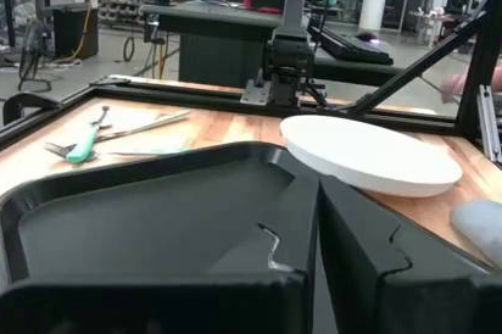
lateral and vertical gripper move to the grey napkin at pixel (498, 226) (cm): 20.3 right; 17.2 down
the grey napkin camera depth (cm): 38.5
